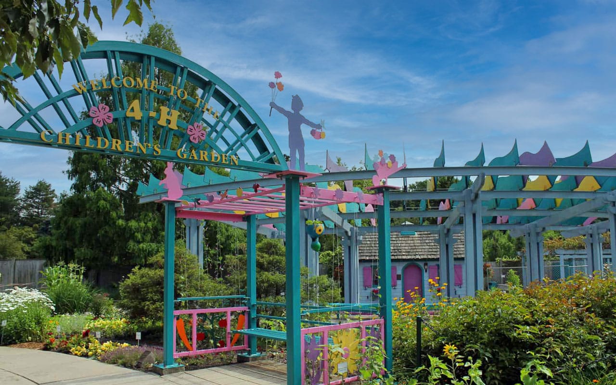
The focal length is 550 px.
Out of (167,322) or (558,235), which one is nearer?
(167,322)

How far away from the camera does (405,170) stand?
1259 cm

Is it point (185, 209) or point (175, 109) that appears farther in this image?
point (185, 209)

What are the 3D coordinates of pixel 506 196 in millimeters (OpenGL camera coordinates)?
(5207, -94, -14375)

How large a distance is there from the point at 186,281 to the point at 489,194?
789 cm

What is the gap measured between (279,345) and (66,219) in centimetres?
1815

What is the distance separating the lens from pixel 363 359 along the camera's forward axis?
7352 millimetres

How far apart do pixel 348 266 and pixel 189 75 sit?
12.5 metres

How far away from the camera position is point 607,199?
12.8 m

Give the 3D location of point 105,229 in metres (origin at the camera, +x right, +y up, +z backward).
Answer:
(-9.09, -1.67, -24.62)

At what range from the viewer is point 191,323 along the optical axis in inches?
404

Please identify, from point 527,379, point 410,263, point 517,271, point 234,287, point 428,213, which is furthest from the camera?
point 517,271

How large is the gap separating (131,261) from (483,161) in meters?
17.1

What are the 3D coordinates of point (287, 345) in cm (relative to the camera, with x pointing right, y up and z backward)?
(-25, -190, -682)

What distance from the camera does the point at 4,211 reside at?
52750 mm

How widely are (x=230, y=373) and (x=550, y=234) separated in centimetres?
3748

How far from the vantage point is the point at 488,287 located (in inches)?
1011

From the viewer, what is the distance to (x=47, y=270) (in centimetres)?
1733

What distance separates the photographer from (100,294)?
54.1 ft

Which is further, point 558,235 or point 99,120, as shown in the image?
point 558,235

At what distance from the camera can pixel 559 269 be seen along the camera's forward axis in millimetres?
26438

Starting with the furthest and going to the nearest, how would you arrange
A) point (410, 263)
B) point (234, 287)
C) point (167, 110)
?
point (410, 263), point (234, 287), point (167, 110)

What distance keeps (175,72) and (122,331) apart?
8.05 meters
